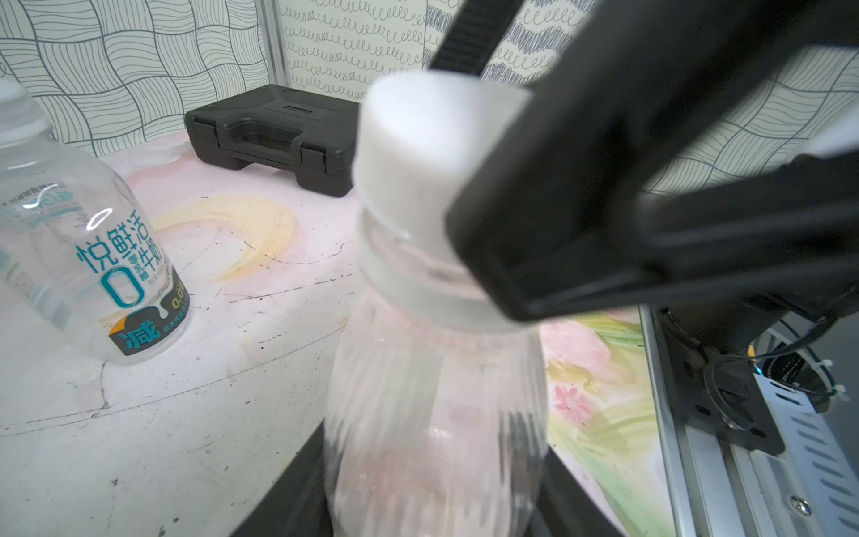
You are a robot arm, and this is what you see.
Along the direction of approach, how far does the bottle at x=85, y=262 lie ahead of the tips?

8.7 cm

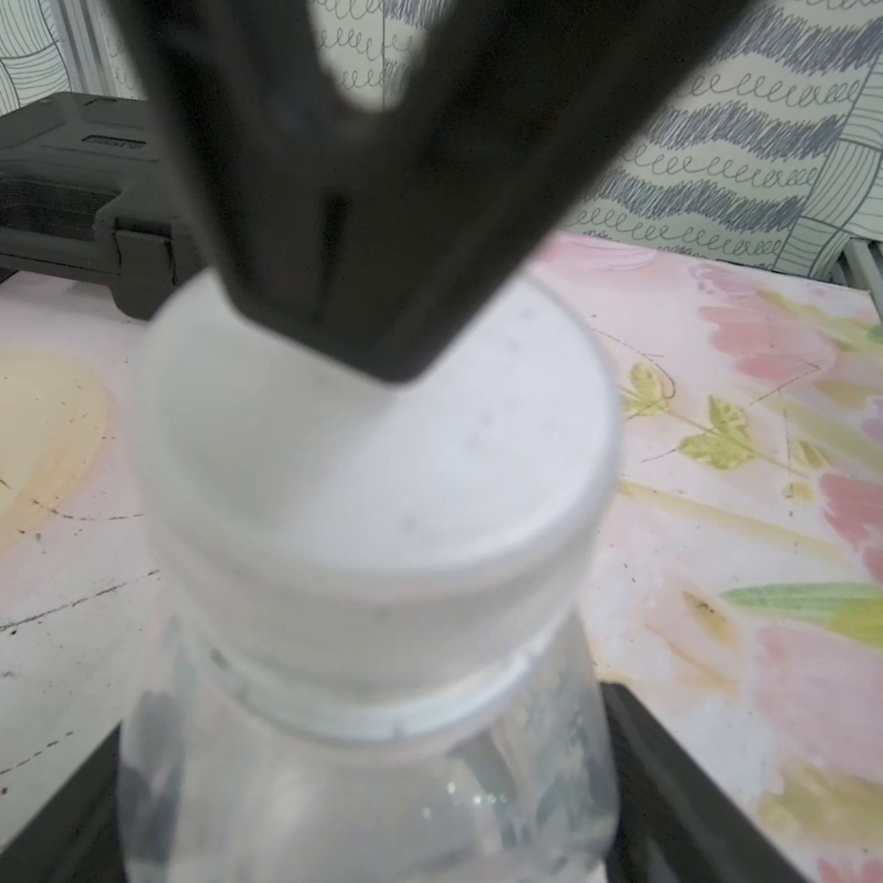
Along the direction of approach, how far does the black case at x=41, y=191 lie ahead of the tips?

30.7 cm

